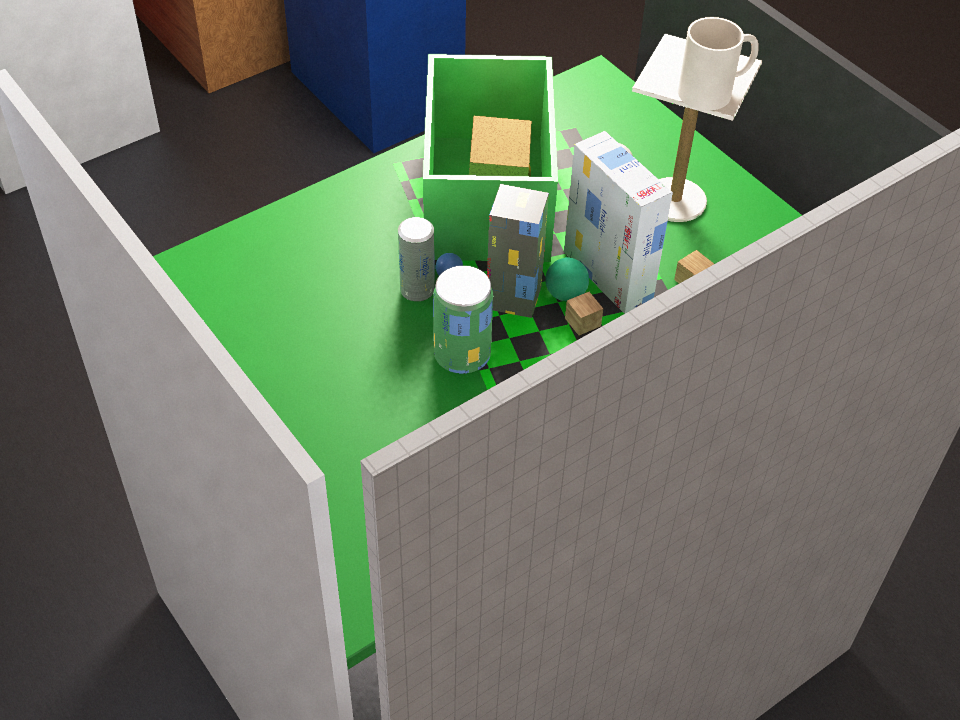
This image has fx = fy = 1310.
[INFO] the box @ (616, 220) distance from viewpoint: 6.3 ft
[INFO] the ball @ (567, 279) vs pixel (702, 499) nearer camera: pixel (702, 499)
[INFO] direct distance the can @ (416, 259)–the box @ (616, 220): 1.0 ft
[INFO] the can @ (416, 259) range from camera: 6.4 ft
